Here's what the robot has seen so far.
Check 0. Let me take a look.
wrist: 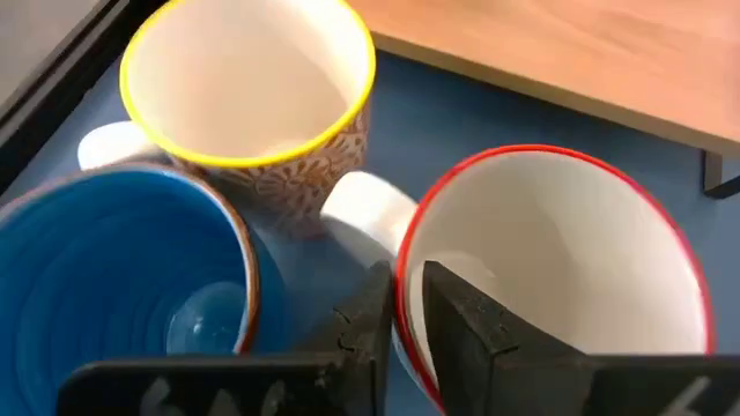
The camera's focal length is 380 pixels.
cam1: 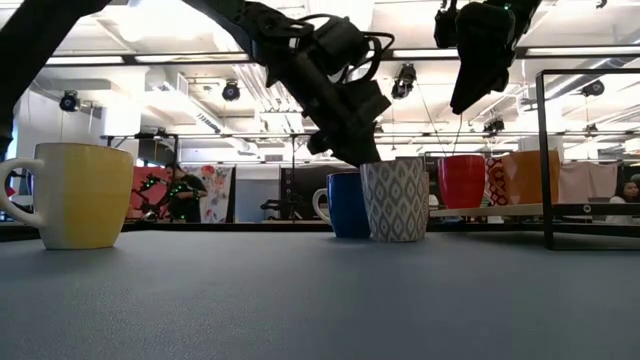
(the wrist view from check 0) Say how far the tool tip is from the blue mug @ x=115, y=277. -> around 0.109 metres
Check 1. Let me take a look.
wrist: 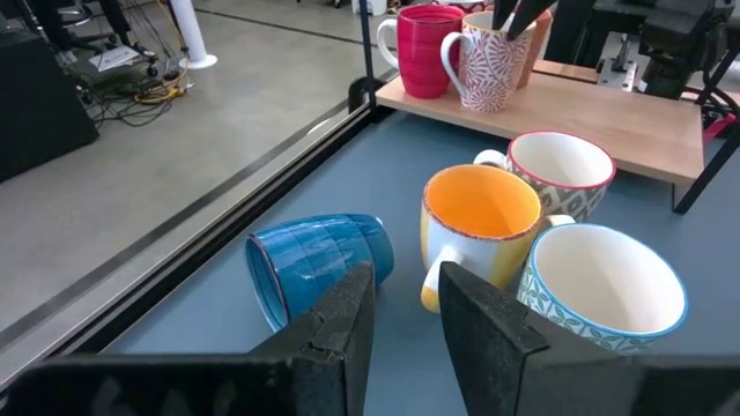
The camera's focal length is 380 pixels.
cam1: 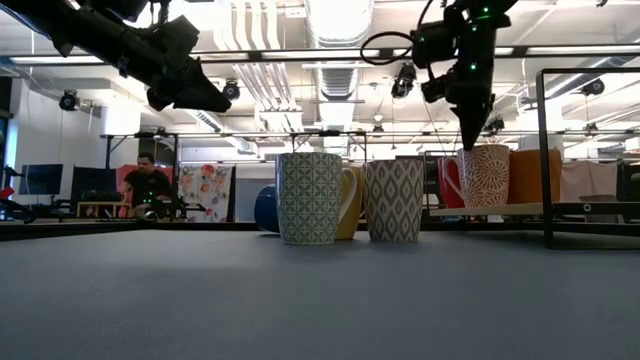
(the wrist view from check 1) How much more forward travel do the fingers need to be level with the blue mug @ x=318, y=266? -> around 0.136 metres
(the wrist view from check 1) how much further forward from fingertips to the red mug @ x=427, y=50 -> around 0.421 metres
